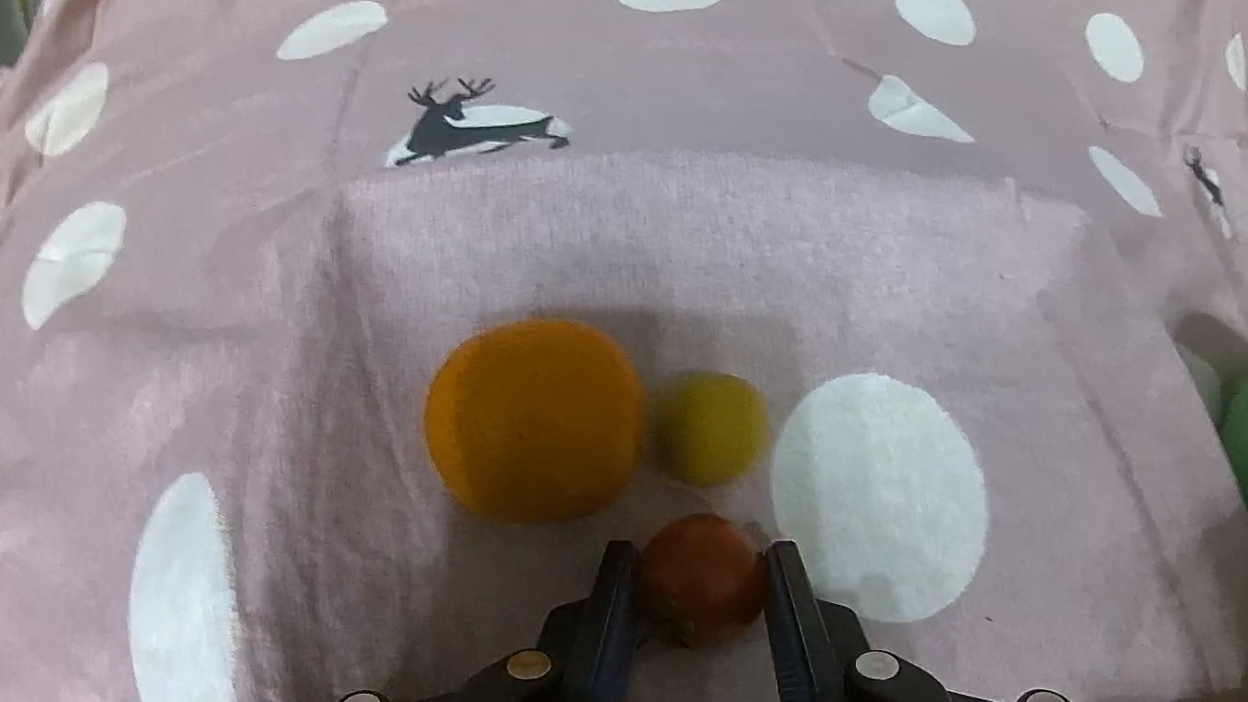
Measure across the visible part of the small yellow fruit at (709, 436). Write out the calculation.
Physical span ≈ 2.7 cm
Edge pixels: (709, 372), (709, 487)
Span in pixels = 487 − 372 = 115 px
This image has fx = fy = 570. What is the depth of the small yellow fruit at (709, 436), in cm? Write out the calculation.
Depth = focal length × physical span / span in pixels = 570 × 2.7 / 115 = 13.4 cm
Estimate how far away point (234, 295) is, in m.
0.122
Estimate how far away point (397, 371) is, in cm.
12.5
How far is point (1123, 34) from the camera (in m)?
0.324
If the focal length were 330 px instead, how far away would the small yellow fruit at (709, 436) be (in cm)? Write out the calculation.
Depth = focal length × physical span / span in pixels = 330 × 2.7 / 115 = 7.7 cm
